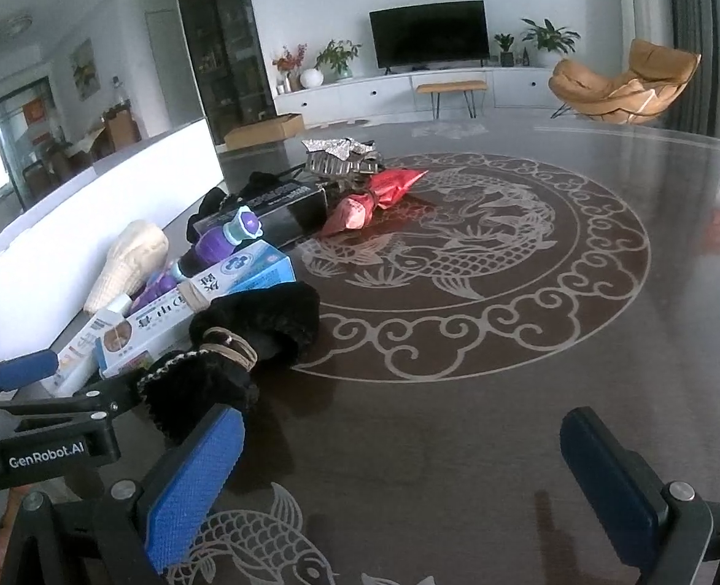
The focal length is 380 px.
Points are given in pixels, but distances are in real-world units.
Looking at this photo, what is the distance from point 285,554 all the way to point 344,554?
0.024 m

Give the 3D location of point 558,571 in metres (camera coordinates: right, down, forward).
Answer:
(0.068, 0.101, 0.095)

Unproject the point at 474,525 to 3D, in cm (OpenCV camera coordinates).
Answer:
(4.2, 8.9, 12.0)

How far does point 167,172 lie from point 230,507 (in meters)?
0.410

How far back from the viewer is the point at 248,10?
100.42 inches

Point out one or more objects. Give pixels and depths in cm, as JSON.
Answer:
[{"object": "dark round table", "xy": [700, 308], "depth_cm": 16.7}]

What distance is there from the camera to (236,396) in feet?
0.518

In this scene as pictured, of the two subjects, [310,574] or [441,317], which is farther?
[441,317]

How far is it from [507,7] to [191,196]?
286.4 cm

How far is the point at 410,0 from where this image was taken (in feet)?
7.454

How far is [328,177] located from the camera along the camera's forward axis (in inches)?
14.63

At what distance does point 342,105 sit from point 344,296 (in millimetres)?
3076

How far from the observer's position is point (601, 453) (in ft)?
0.240

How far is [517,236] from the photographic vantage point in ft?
0.877

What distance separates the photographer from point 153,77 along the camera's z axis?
340.7 cm

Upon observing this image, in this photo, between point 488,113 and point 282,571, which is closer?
point 282,571

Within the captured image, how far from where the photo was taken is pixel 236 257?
26.0cm

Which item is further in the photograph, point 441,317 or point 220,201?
point 220,201
